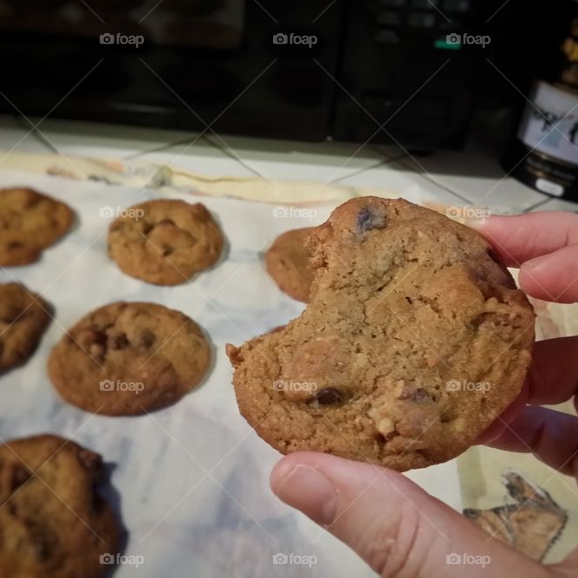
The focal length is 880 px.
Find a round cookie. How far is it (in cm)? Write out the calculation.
Pixel: (391, 342)
Endpoints: (258, 433), (503, 267)
Size in pixels = √((503 - 258)² + (433 - 267)²) = 296 px
Physical size ≈ 7.0 cm
Depth = focal length × physical size / size in pixels = 880 × 7.0 / 296 = 20.8 cm
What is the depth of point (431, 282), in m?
0.21
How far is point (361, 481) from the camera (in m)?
0.20
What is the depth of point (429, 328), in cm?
20.9
